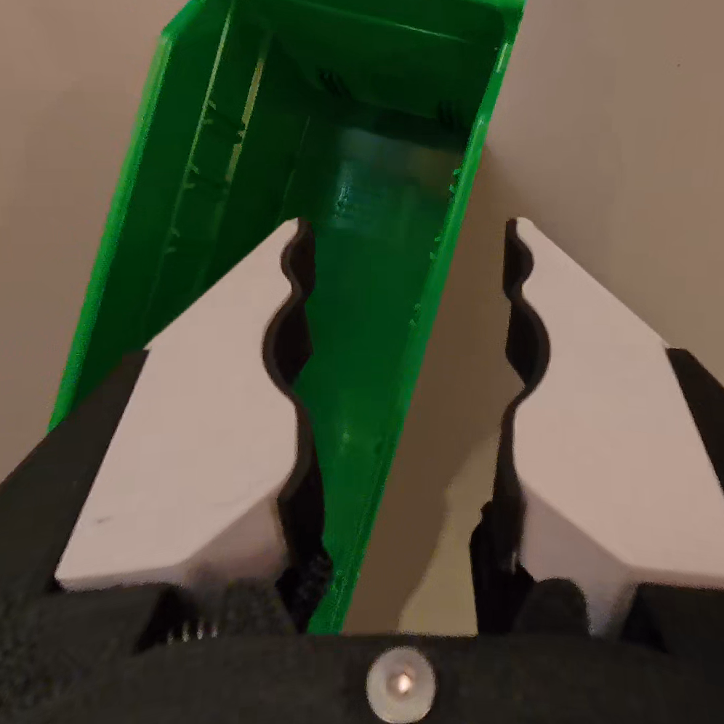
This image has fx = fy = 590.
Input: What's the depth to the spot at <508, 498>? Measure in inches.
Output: 3.1
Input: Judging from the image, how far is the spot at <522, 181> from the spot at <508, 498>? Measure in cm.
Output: 20.7
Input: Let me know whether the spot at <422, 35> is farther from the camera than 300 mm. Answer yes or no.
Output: No.
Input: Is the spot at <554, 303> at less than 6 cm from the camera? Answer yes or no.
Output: No.
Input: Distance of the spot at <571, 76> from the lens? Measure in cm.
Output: 23.9
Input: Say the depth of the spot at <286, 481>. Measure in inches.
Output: 2.9
